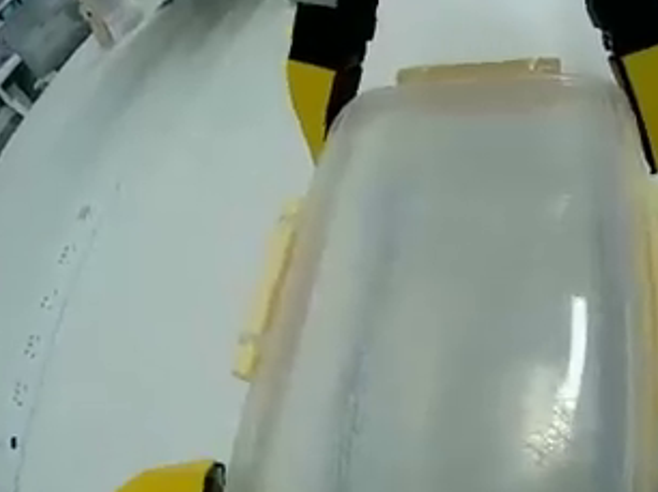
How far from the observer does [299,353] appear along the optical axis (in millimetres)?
119

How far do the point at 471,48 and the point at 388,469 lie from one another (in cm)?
27.5

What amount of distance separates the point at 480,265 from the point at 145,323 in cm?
22.9

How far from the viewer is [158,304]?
0.274 m

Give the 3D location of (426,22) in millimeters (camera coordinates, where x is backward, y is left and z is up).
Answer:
(-317, -67, 174)

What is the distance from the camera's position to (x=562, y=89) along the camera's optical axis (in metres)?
0.127

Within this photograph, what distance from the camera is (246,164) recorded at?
30.6cm

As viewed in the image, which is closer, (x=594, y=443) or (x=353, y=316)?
(x=594, y=443)

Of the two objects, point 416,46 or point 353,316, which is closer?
point 353,316

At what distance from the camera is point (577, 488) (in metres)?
0.073

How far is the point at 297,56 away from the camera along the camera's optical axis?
6.30 inches

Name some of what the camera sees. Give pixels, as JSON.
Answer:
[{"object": "clear container", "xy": [461, 353]}]

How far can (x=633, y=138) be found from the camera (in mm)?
111

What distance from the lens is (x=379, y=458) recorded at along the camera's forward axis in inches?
3.76

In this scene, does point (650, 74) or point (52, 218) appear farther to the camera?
point (52, 218)

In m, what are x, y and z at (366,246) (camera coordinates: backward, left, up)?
(-0.127, -0.010, 0.000)

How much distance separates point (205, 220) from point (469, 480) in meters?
0.246

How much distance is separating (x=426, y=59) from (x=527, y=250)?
0.743 ft
